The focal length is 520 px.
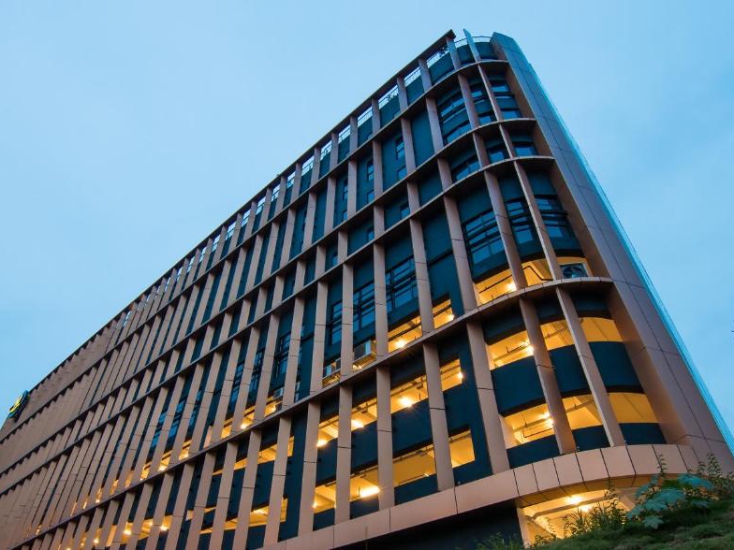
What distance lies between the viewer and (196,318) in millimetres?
47518

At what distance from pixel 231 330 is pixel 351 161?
16.5 meters

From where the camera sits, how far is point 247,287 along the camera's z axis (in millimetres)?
42993

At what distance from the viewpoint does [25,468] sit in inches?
2263

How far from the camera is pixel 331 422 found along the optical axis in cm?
2870

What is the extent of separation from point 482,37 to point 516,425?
32.7 metres

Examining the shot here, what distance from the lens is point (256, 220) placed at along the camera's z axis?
1949 inches

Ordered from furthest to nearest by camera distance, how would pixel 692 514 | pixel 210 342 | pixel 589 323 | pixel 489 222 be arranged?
pixel 210 342, pixel 489 222, pixel 589 323, pixel 692 514

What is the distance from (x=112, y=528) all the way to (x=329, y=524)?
22274mm

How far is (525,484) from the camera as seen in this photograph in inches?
713

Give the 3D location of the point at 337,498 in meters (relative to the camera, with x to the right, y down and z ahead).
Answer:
(-1.34, 10.26, 23.82)

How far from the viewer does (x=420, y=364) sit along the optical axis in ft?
83.5

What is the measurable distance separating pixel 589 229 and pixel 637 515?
14785mm

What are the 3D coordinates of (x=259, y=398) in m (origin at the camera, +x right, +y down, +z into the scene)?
(-6.74, 7.82, 32.77)

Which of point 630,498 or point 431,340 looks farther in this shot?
point 431,340

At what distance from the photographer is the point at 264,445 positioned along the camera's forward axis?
1215 inches

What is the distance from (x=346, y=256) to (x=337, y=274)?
1364 mm

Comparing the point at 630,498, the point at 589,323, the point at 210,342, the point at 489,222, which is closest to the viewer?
the point at 630,498

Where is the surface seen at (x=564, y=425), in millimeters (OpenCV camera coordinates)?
(7341, 5585, 19089)

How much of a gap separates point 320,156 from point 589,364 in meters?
32.6

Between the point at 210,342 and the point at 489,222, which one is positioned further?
the point at 210,342

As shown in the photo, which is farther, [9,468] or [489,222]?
[9,468]

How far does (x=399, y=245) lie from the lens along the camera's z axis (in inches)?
1276
